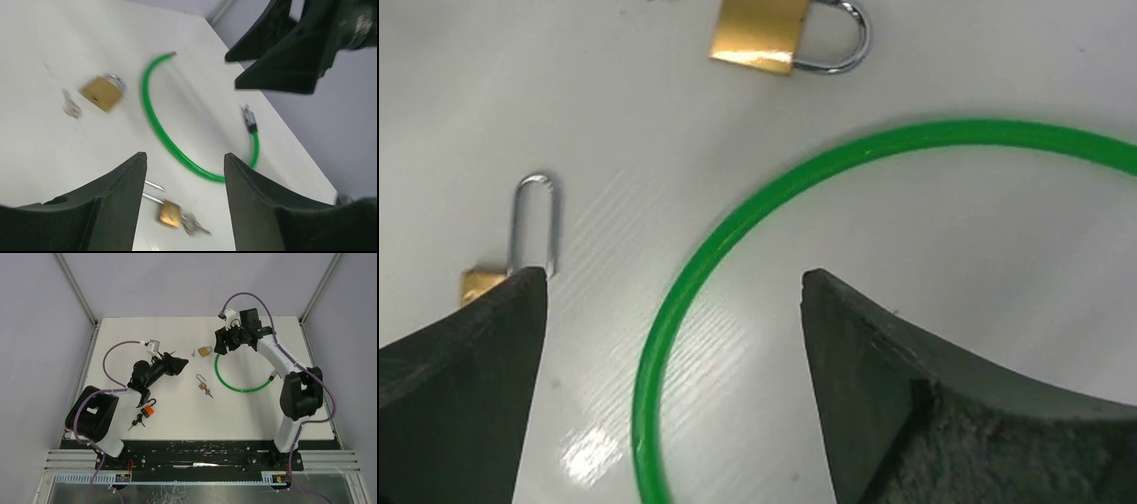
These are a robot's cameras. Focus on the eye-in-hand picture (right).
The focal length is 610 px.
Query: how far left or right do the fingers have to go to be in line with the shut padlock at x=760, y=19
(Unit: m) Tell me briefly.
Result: That's 0.039 m right.
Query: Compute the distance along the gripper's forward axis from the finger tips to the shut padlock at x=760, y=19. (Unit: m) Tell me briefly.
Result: About 0.166 m, forward only.
